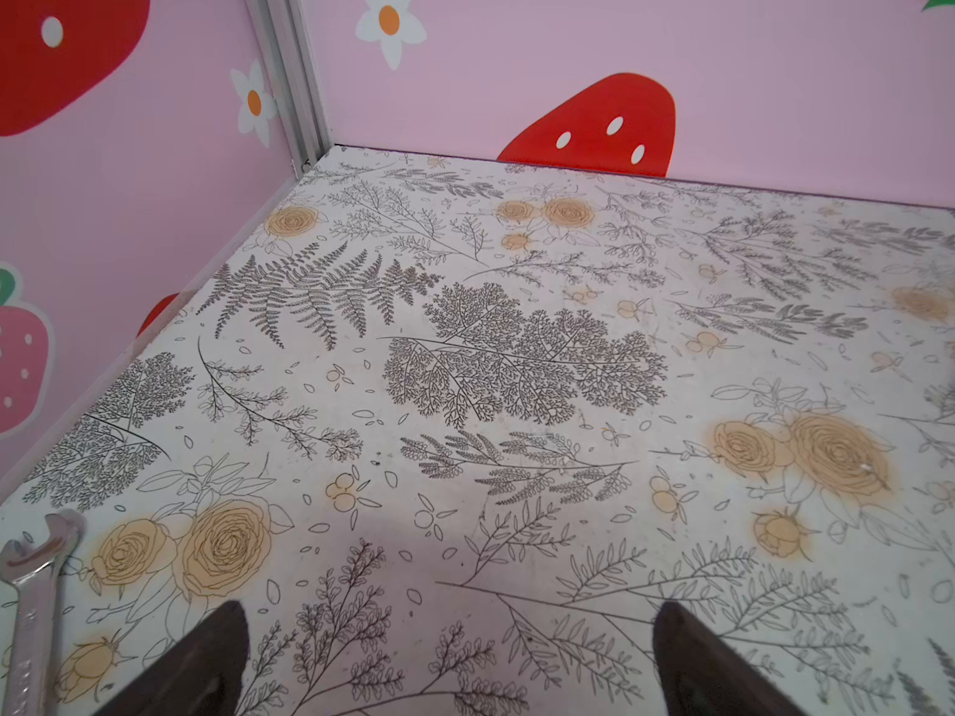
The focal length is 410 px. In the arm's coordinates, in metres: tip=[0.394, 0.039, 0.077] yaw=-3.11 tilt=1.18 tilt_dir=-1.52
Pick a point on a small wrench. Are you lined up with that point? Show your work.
Small wrench: pixel (28, 570)
Spot straight below the gripper: (458, 675)
Offset right in the image ≈ -0.173 m
Offset up in the image ≈ 0.034 m
Image right, in the arm's axes = (cos(yaw), sin(yaw)) = (cos(-3.11), sin(-3.11)) = (-1.000, -0.032)
Image up, in the arm's axes = (-sin(yaw), cos(yaw)) = (0.032, -1.000)
Move = offset right × image right + offset up × image up = -0.173 × (-1.000, -0.032) + 0.034 × (0.032, -1.000) = (0.174, -0.028) m
New position = tip + move = (0.394, 0.039) + (0.174, -0.028) = (0.568, 0.011) m
Distance to move = √(0.174² + (-0.028)²) = 0.176 m
Lined up (within 0.02 m)? 0.176 ≥ 0.02, so no
